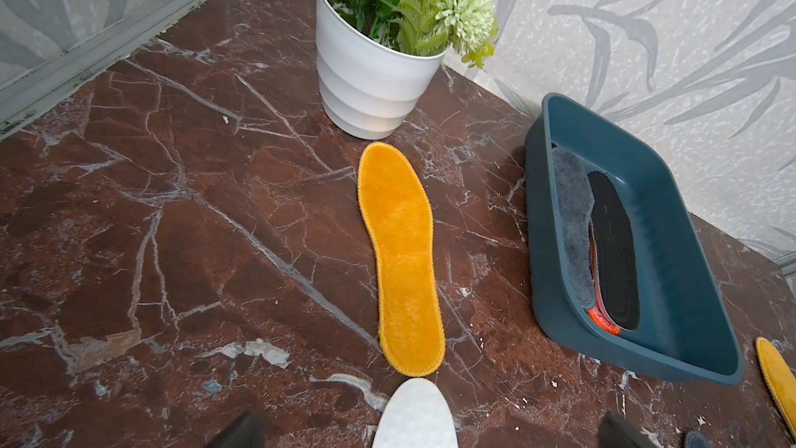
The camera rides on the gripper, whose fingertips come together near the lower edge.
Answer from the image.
fingertips to the black insole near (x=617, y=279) under 30 inches?
Answer: Yes
fingertips to the plant pot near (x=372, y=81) under 7 inches?
Answer: No
